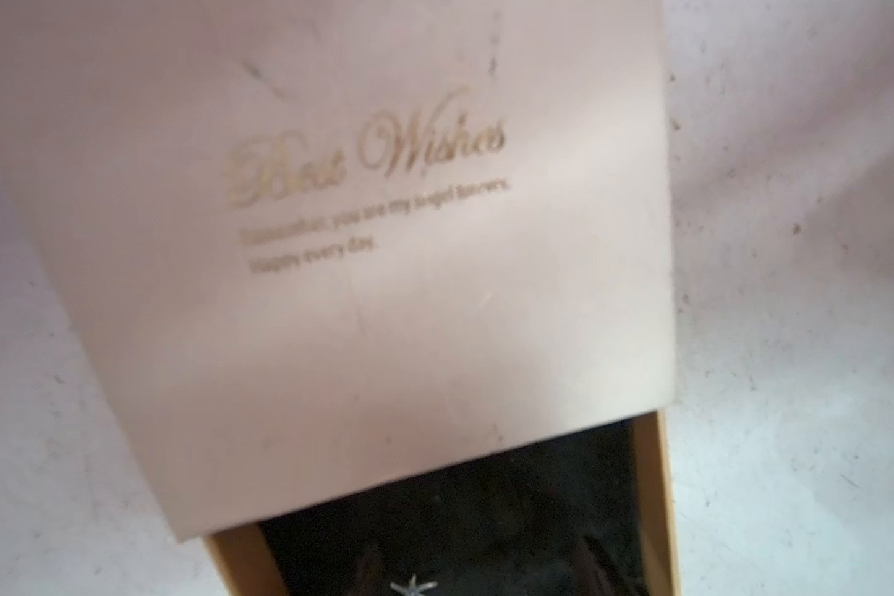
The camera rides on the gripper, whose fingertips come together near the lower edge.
| TCP line-up move for the cream drawer-style cardboard jewelry box located at (335, 175) | 20 mm left, 80 mm up. |
